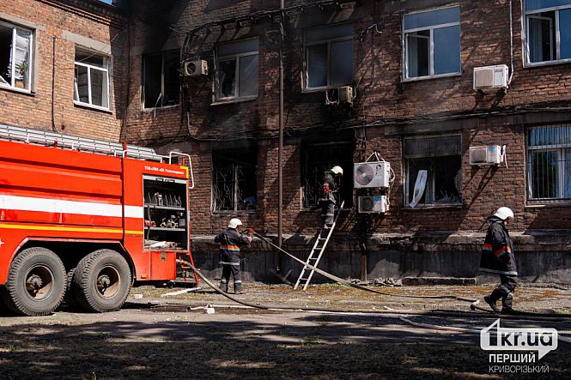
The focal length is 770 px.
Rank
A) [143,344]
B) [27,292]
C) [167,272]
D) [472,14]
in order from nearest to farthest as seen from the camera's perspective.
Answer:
[143,344] → [27,292] → [167,272] → [472,14]

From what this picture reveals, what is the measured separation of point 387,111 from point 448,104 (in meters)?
1.48

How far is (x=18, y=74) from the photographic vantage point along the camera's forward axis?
19.6 metres

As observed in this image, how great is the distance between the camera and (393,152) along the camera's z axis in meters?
18.1

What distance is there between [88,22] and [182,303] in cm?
1045

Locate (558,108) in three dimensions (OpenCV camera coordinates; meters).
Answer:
(5.75, -1.72, 16.23)

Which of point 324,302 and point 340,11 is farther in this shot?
point 340,11

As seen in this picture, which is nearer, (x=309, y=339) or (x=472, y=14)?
(x=309, y=339)

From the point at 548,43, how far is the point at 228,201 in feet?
29.1

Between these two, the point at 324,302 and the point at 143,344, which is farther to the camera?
the point at 324,302

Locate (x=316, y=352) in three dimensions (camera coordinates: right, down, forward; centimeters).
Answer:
(30, 160, 758)

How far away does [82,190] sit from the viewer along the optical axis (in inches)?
491

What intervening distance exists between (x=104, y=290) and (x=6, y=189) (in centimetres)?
243

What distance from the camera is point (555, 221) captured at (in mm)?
16141

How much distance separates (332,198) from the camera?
18297 millimetres

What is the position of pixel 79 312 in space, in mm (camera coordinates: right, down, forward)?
(-3336, 1988, 12484)

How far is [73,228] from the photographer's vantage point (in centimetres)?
1223

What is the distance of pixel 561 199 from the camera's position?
16281mm

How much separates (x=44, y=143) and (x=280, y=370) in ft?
23.2

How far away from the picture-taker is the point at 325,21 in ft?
63.2

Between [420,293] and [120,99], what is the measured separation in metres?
11.2

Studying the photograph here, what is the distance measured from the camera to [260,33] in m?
20.3

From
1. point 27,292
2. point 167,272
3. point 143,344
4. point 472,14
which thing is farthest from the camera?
point 472,14
